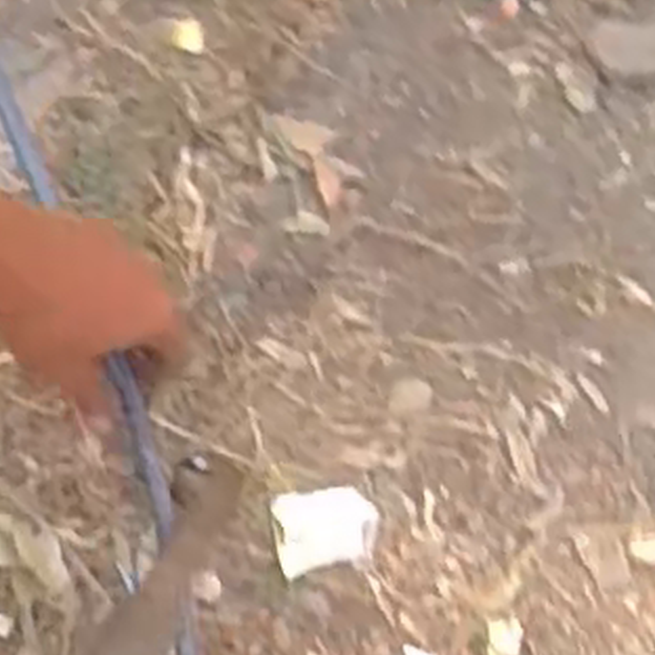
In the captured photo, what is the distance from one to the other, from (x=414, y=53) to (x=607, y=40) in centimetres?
12.5

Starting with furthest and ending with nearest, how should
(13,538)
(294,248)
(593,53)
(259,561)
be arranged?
1. (593,53)
2. (294,248)
3. (259,561)
4. (13,538)

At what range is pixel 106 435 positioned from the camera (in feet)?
2.117

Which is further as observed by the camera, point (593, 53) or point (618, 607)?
point (593, 53)

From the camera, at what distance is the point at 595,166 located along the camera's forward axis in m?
0.766

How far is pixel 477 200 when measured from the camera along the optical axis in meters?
0.737

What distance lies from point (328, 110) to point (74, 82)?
153 mm

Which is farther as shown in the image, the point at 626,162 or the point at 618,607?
the point at 626,162

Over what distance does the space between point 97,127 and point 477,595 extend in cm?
34.8

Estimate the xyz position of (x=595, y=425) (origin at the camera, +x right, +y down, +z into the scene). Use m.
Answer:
(0.153, 0.056, 0.711)

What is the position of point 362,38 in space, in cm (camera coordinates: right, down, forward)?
(2.1, -17.6, 76.7)

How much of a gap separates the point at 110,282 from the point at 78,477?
14.9 cm

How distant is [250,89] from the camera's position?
742mm

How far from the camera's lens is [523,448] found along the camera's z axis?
70.4 cm

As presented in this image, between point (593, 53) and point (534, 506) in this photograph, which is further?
point (593, 53)

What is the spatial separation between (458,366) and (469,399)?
0.020 metres

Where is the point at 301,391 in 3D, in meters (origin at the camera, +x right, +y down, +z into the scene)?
(-0.015, 0.036, 0.689)

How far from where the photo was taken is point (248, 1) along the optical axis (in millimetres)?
759

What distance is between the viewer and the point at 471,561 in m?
0.674

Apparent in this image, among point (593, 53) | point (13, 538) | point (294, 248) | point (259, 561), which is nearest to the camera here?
point (13, 538)

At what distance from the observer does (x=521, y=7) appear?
2.614 feet

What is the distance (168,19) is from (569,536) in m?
0.387

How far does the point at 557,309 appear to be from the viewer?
2.393 feet
